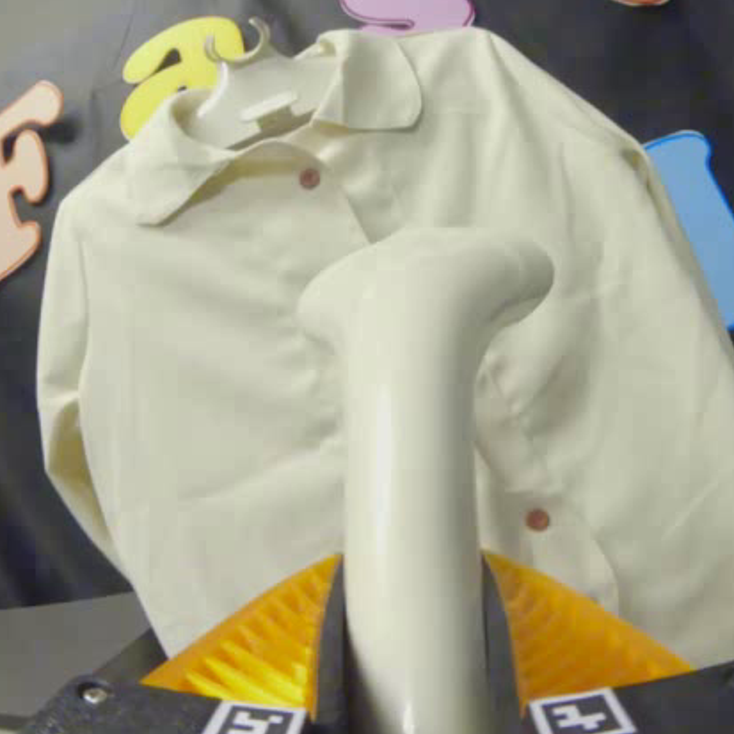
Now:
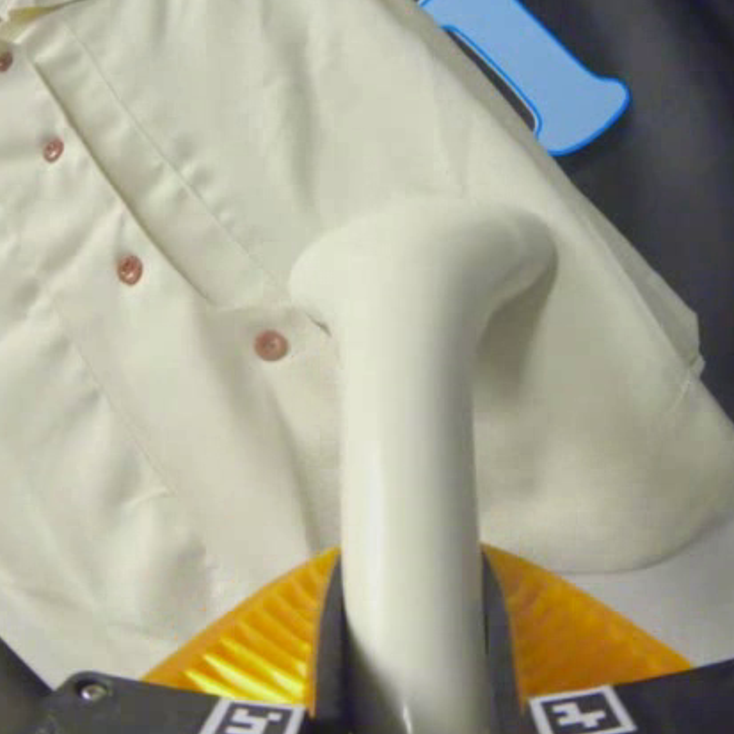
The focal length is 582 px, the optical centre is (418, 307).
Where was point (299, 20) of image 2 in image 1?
[595, 224]
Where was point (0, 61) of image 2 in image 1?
[305, 175]
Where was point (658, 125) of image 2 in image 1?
out of view
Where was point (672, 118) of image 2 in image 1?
out of view
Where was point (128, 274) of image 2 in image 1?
hidden
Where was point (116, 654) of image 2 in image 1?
hidden
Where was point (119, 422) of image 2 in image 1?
hidden
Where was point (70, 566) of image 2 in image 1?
hidden
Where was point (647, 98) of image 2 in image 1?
out of view
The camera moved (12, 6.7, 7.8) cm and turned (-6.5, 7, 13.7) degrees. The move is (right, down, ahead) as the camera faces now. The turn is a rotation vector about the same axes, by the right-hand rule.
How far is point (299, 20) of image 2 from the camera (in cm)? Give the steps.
Same point in image 1: (595, 224)
Lens distortion: too large to triangulate
Estimated depth ≈ 28.6 cm
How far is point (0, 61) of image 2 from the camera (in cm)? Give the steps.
Same point in image 1: (305, 175)
Lens distortion: too large to triangulate
Estimated depth ≈ 26.9 cm
